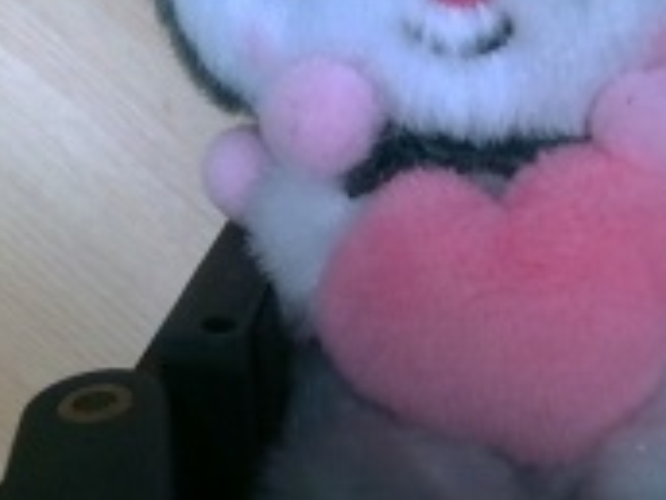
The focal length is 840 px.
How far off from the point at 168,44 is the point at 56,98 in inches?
1.16

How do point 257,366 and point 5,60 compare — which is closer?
point 257,366

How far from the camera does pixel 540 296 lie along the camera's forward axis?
0.202 feet

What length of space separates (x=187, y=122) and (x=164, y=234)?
27mm

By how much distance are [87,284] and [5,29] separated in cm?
6.1

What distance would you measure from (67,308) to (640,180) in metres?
0.17

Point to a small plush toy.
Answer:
(501, 52)

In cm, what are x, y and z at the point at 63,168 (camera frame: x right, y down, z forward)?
(-6.1, -1.9, 20.2)

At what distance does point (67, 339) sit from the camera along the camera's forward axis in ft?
0.69

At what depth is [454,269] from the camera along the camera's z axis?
0.208ft

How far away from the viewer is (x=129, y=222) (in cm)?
20.2

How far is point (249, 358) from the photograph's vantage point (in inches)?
2.95

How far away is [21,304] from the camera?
21.0 cm

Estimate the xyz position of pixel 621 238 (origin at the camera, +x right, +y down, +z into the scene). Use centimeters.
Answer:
(2.2, -0.1, 6.1)

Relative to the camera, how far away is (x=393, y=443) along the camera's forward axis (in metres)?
0.07

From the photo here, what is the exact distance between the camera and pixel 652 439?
0.07 meters
